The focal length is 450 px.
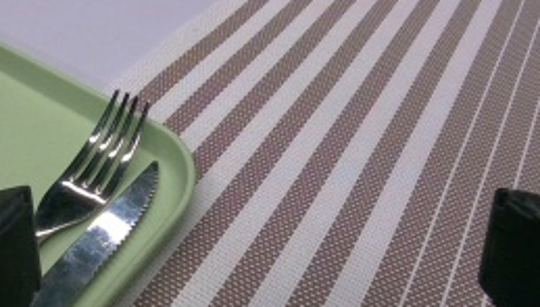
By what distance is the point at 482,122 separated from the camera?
238mm

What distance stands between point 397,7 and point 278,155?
157mm

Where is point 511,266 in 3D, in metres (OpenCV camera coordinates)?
(0.043, 0.020, 0.086)

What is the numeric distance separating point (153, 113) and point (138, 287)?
0.089 metres

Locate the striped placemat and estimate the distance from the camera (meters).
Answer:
(405,132), 0.227 meters

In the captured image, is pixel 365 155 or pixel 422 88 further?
pixel 422 88

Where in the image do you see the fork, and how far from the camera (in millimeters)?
(101, 157), 184 millimeters

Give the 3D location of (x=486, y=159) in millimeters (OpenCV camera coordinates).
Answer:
(99, 3, 220)

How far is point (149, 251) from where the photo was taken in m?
0.153

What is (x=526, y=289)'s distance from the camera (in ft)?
0.273

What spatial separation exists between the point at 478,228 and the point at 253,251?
0.093 meters

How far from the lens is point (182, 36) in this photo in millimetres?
260

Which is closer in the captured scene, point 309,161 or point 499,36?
point 309,161

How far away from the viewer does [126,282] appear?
0.147m

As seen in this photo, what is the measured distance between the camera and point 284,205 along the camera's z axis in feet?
0.618

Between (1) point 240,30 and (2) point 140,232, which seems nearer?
(2) point 140,232

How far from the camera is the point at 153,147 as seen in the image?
0.628 feet

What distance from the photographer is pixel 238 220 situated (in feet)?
0.591

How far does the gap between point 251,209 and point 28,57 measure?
0.134 metres
